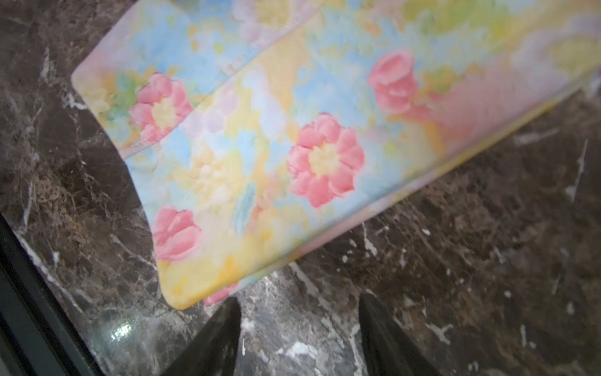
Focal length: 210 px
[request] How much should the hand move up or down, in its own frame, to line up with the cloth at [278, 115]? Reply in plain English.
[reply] It's 6.7 centimetres up in the gripper's frame.
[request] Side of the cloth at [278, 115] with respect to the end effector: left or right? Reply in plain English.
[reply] Should be left.
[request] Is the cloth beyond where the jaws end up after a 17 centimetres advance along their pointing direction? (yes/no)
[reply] no
